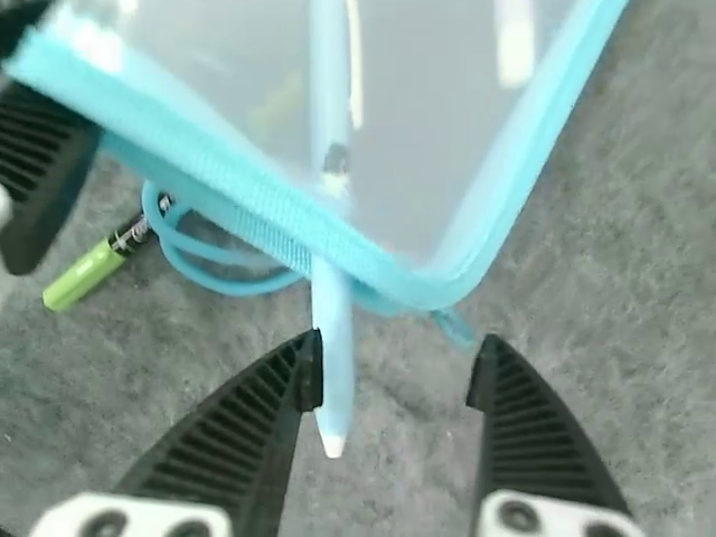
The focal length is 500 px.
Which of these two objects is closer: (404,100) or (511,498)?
(511,498)

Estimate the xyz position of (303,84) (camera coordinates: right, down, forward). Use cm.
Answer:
(-2.5, -7.2, 19.7)

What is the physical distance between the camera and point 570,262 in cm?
22.4

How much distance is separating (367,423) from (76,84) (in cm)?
18.3

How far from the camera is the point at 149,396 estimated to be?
0.782 ft

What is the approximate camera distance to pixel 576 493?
0.266 ft

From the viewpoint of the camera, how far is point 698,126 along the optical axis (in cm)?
21.1

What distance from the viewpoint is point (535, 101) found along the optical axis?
0.655 ft

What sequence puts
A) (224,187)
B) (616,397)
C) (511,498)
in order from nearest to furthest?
(511,498) → (224,187) → (616,397)

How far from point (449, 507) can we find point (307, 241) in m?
0.180

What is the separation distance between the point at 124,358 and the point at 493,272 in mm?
173

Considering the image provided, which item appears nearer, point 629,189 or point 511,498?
point 511,498

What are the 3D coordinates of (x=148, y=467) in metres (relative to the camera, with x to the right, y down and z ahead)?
(-0.036, 0.033, 0.084)

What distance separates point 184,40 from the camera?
0.644ft

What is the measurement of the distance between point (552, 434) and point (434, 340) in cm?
13.7

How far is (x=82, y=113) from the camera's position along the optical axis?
125mm

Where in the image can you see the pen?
(330, 359)

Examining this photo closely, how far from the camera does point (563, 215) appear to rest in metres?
0.219
